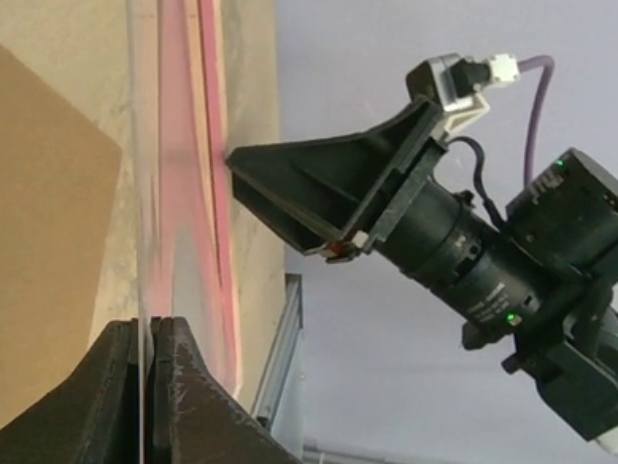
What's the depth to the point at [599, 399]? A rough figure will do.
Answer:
around 45 cm
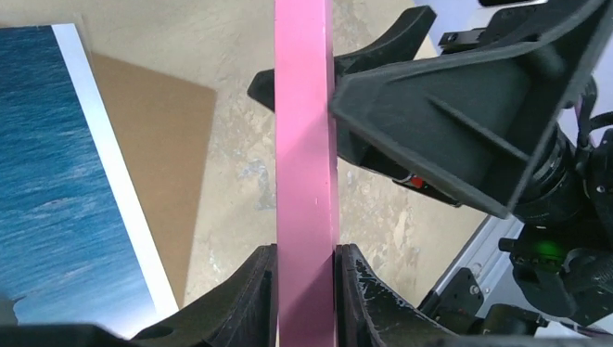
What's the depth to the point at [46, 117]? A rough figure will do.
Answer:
around 32 cm
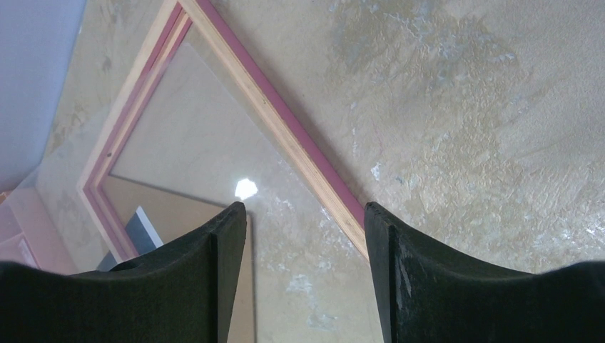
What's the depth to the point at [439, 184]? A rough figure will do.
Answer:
around 21 cm
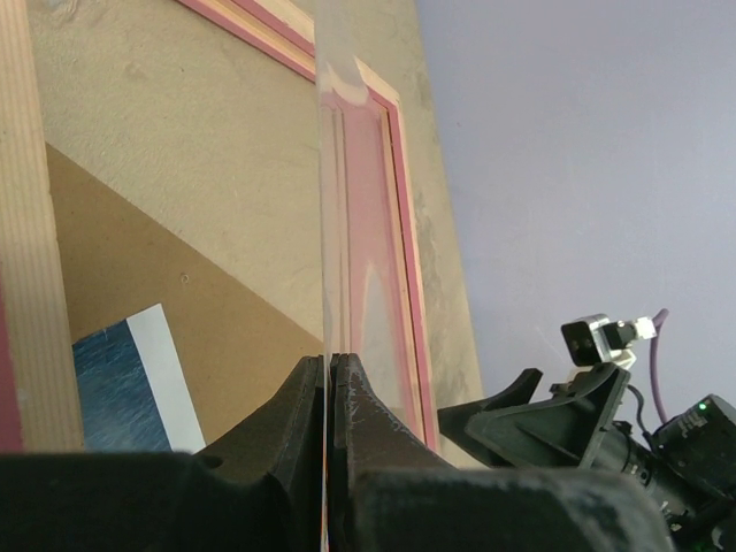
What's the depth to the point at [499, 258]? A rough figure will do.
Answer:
around 66 cm
